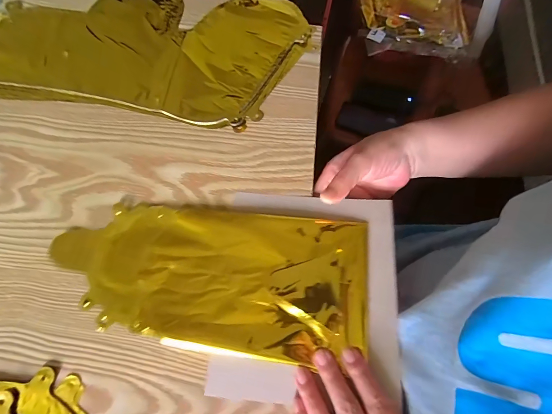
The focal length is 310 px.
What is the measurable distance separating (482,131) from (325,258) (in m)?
0.20

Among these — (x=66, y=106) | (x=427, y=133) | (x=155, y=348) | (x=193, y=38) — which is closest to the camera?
(x=155, y=348)

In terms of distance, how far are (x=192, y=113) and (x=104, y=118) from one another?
0.340ft

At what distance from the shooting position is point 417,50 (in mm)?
734

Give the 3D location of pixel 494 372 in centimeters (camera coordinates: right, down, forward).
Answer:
(12.5, 9.5, 17.5)

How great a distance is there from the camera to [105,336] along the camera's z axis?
28.0cm

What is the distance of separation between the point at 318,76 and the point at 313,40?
6.0 centimetres

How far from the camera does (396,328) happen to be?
10.48 inches

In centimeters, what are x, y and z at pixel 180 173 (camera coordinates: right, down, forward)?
(-10.6, -3.7, 33.7)

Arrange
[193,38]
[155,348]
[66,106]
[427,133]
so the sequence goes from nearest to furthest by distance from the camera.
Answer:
[155,348] < [427,133] < [66,106] < [193,38]

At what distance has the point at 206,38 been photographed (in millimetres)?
401

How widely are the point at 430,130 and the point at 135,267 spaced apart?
325 mm

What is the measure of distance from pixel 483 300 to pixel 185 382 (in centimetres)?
24.2

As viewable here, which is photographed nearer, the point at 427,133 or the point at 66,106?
the point at 427,133

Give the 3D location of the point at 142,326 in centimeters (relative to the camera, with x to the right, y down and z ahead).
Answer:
(-12.2, 10.9, 27.8)

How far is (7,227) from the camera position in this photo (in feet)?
1.02

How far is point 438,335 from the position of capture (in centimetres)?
21.5

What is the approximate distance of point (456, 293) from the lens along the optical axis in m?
0.21

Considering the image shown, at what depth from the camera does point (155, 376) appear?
269 millimetres

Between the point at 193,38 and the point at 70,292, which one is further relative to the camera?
the point at 193,38

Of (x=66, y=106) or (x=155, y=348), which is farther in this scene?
(x=66, y=106)

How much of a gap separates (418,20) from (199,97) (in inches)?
26.97

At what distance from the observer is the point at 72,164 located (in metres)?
0.34
